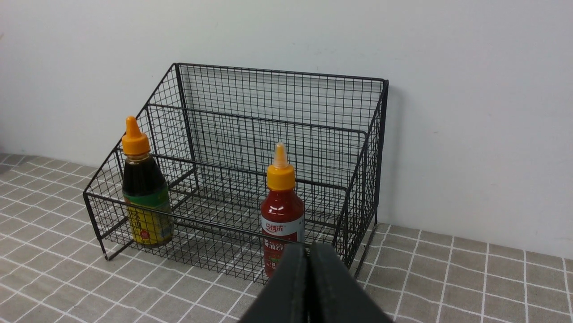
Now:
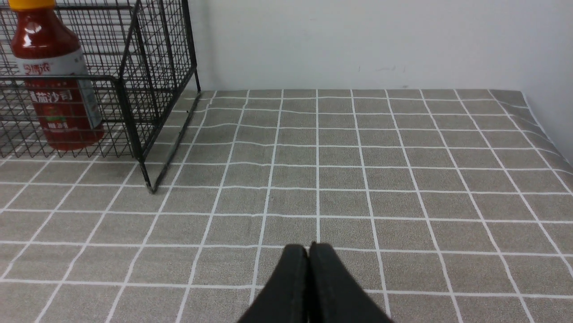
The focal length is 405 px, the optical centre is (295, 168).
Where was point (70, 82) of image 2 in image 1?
[292, 237]
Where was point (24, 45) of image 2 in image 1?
[269, 210]
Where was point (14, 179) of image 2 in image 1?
[234, 284]
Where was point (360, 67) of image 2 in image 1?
[538, 232]
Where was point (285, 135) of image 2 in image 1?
[451, 294]
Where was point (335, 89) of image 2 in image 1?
[507, 246]
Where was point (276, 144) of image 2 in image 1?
[442, 303]
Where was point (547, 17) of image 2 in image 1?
out of view
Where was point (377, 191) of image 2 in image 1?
out of view
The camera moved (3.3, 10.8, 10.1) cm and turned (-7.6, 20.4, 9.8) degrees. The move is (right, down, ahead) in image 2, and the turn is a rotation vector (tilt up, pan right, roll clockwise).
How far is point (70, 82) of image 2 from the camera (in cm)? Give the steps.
Match in image 1: (292, 237)
Lens distortion: small
With the camera's turn undone = (292, 237) rotated by (7.6, -20.4, -9.8) degrees = (151, 197)
Disparity in y = 197 - 82 = 115 px
Pixels from centre = 197 - 168 = 29 px
Depth = (focal length * move down - pixels from centre * move ahead) / disparity = (405 * 10.8 - 29 * 10.1) / 115 = (4374 - 292.9) / 115 = 4081.1 / 115 = 35.5 cm
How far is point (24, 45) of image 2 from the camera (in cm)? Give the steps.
Match in image 1: (269, 210)
Lens distortion: small
With the camera's turn undone = (269, 210) rotated by (7.6, -20.4, -9.8) degrees = (119, 174)
Disparity in y = 174 - 45 = 129 px
Pixels from centre = 174 - 168 = 6 px
Depth = (focal length * move down - pixels from centre * move ahead) / disparity = (405 * 10.8 - 6 * 10.1) / 129 = (4374 - 60.6) / 129 = 4313.4 / 129 = 33.4 cm
